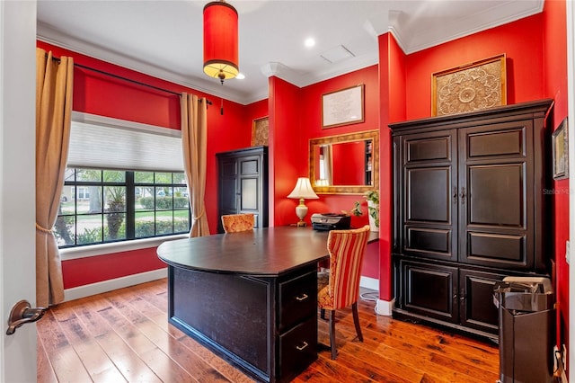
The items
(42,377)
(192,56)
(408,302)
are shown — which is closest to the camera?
(42,377)

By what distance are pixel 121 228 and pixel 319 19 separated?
3.55 metres

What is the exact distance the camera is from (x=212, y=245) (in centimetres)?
247

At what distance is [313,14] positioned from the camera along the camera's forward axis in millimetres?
2809

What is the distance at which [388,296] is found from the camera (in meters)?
2.88

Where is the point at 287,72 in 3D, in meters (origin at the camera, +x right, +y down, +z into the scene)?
(-0.01, -1.73, 4.04)

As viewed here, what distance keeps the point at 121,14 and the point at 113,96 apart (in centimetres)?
111

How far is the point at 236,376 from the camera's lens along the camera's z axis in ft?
6.32

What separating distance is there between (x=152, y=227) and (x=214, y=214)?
96 centimetres

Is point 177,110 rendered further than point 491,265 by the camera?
Yes

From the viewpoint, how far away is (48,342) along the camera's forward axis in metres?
2.33

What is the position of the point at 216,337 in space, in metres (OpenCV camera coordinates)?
(-0.56, 1.15, 2.20)

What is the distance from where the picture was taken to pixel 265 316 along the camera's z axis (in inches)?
73.3

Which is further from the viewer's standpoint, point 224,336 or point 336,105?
point 336,105

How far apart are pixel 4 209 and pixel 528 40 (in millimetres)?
3823

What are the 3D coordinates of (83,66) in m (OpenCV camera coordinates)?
(-2.36, -1.44, 3.21)

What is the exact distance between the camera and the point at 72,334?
8.09 feet

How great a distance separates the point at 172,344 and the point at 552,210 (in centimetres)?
319

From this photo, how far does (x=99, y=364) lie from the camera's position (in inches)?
81.0

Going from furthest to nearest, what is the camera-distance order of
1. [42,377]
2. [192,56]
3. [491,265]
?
[192,56]
[491,265]
[42,377]

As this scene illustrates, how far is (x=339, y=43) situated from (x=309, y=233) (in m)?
2.29

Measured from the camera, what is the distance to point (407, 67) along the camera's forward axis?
3.30 m

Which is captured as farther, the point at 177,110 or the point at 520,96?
the point at 177,110
